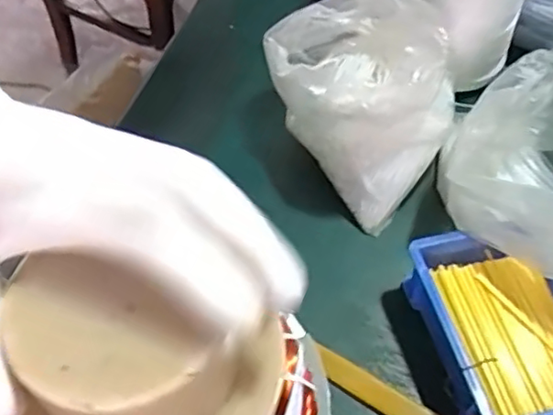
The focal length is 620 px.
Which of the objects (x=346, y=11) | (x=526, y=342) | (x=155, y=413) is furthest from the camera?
(x=346, y=11)

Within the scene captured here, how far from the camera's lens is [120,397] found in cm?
19.1

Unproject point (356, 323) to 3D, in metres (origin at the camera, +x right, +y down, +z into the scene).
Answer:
(0.063, 0.092, 0.494)

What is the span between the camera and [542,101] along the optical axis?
535 mm

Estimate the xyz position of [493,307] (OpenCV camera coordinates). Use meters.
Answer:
(0.155, 0.071, 0.448)

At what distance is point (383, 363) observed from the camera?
471 millimetres

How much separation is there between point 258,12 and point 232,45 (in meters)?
0.05

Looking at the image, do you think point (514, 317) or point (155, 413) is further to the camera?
point (514, 317)

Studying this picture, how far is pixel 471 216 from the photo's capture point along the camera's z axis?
1.566 feet

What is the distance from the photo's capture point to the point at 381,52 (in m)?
0.56

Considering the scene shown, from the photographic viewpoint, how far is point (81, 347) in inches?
7.89

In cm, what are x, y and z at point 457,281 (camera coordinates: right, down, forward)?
(13.3, 5.5, 46.2)

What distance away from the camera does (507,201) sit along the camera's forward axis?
1.469 feet

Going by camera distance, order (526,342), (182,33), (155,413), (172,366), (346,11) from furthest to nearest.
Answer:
(182,33) → (346,11) → (526,342) → (155,413) → (172,366)

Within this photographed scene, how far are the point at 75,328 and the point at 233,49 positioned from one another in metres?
0.57

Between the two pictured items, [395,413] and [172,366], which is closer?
[172,366]

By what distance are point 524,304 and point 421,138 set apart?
15.1cm

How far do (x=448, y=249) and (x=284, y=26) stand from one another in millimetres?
250

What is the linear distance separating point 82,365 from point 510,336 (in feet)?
1.08

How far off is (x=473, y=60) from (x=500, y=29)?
39 mm

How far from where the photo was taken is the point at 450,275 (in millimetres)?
465

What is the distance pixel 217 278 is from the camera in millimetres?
195

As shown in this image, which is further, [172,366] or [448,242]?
[448,242]
